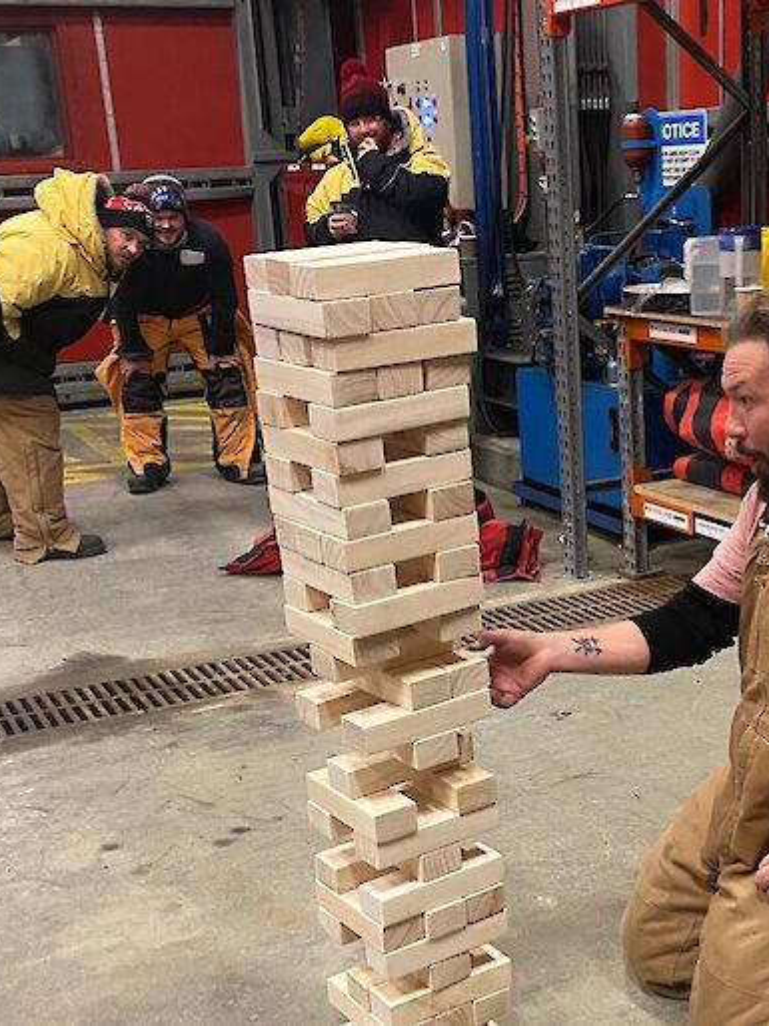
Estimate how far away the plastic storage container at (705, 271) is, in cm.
436.3
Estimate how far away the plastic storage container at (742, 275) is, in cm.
441.4
